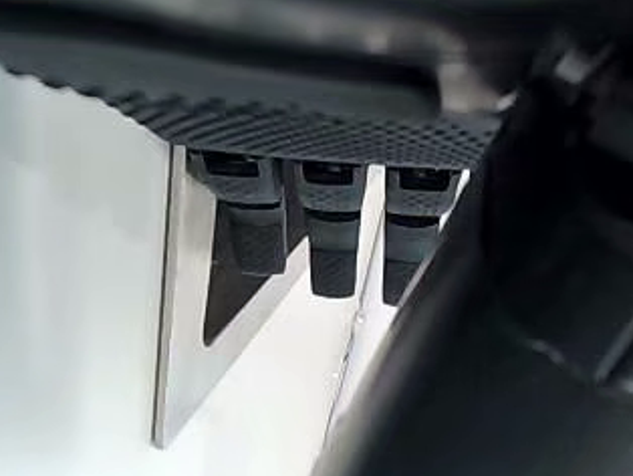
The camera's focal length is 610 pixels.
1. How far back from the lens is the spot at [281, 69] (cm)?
That's 5.8 cm.
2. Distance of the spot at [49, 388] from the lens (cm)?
Around 13.7 cm.
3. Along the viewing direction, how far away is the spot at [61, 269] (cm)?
It's about 12.9 cm away.
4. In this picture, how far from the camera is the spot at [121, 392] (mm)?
166 mm or so.
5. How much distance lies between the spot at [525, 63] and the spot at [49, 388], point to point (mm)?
That's roughly 122 mm.
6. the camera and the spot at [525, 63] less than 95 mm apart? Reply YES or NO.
YES.
